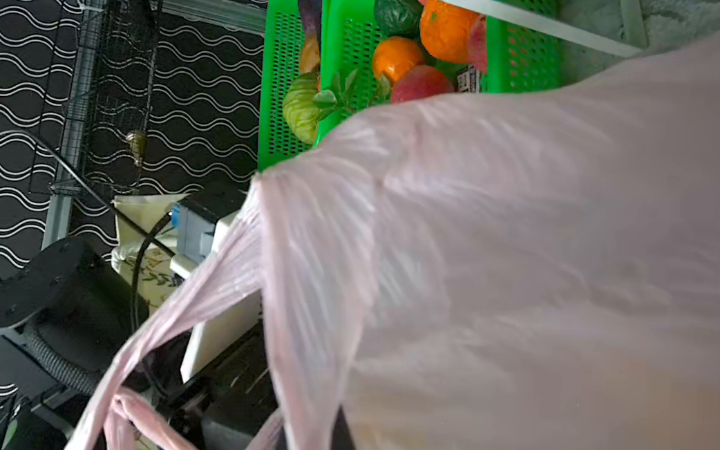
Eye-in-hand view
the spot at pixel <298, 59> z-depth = 31.2 in
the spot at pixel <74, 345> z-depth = 9.4 in
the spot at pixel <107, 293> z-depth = 9.9 in
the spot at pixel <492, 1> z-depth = 9.6 in
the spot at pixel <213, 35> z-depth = 33.0 in
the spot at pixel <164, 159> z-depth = 30.6 in
